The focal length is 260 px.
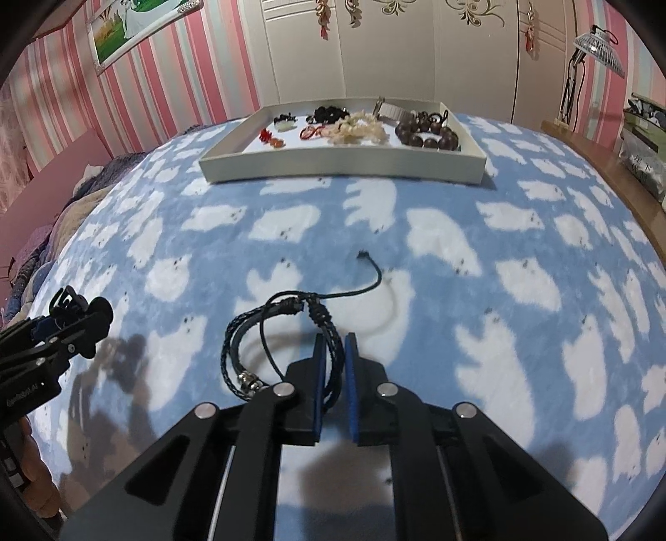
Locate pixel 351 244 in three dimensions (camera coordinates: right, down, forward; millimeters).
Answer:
(13, -21, 190)

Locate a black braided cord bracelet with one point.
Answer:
[283, 337]

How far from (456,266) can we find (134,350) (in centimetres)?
25.0

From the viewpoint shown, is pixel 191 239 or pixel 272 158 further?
pixel 272 158

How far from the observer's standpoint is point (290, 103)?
39.4 cm

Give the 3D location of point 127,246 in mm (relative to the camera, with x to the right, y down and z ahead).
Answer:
(-243, -32, 229)

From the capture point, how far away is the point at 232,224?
0.730 ft

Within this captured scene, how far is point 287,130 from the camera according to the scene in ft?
1.195

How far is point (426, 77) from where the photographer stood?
810mm

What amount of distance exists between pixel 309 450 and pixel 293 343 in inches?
2.47

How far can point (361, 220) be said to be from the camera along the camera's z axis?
20.7 centimetres

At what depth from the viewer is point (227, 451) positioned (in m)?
0.060

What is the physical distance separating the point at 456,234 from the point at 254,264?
161 millimetres

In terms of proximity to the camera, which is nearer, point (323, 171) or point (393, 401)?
point (393, 401)

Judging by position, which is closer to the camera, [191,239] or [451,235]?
[451,235]

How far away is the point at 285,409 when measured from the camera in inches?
2.79

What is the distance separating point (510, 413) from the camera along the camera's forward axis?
0.101 meters

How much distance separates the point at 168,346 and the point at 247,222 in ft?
0.421
